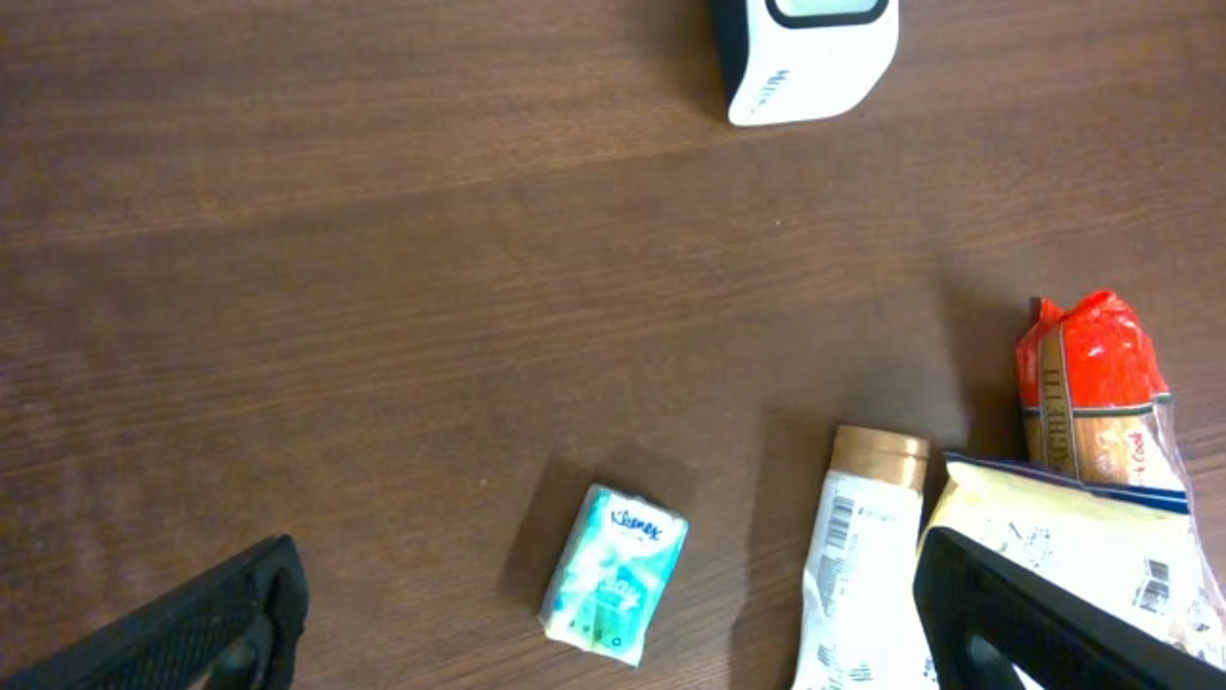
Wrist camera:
Toward the white cylindrical bottle, does the printed barcode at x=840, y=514 need to move up or down in the image? down
If the white cylindrical bottle stays put, which way does the green tissue pack go to reach it, right or left? right
Relative to the printed barcode, is the green tissue pack on the left or the right in the image? left
Given a maximum jaw aperture of 3 cm, is the green tissue pack narrow enough to be grasped between the jaws? Write 1 for yes and 0 for no. 0
